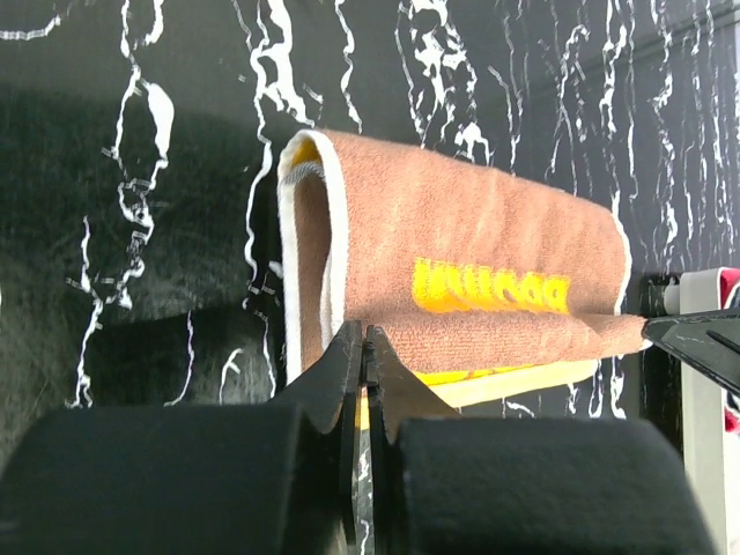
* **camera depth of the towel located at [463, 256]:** 0.220 m.
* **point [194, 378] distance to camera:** 0.177 m.
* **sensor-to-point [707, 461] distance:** 0.408 m.
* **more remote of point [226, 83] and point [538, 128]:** Point [538, 128].
